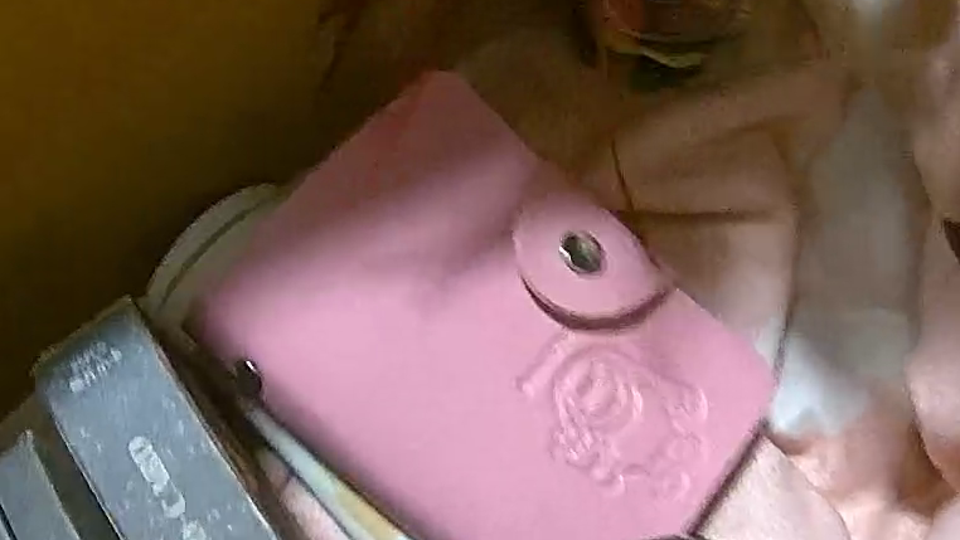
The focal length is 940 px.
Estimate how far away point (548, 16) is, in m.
0.225
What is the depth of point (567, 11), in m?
0.225
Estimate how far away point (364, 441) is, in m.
0.180
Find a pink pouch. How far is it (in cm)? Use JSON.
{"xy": [435, 312], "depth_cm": 18.5}
